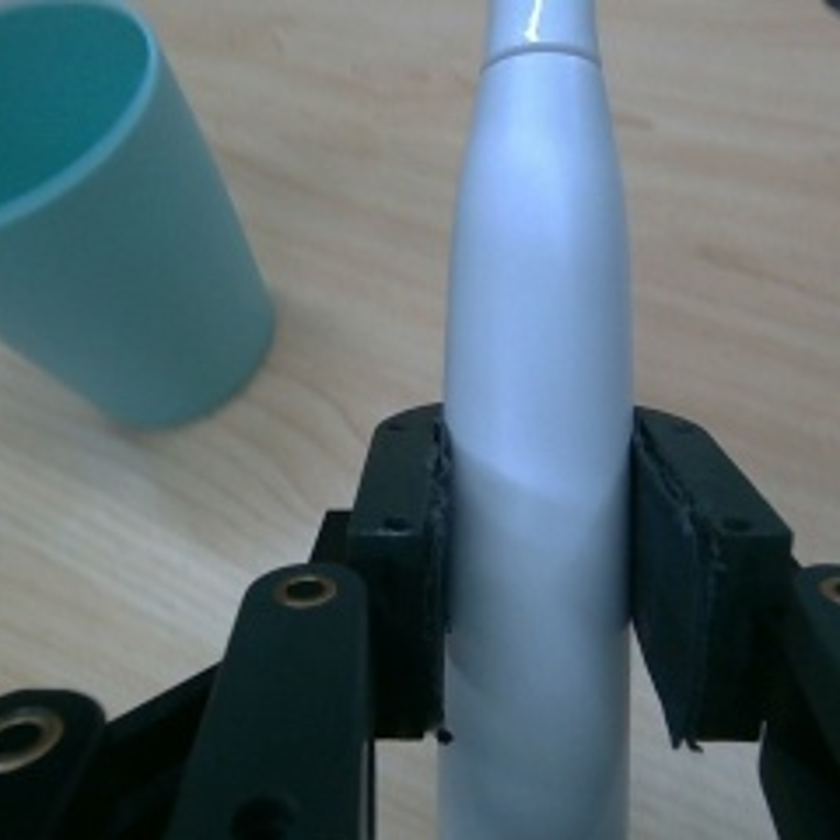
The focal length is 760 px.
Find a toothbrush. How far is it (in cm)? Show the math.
Position in the image: (537, 376)
Edges: (445, 419), (631, 420)
Span in pixels = sqrt((631 - 445)^2 + (420 - 419)^2) = 186 px
True span: about 2.3 cm
Depth = focal length * true span / span in pixels = 760 * 2.3 / 186 = 9.4 cm
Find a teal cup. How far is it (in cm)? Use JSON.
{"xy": [12, 169], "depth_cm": 22.7}
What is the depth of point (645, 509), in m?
0.091
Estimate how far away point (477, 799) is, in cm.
9.3
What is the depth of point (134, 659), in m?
0.213
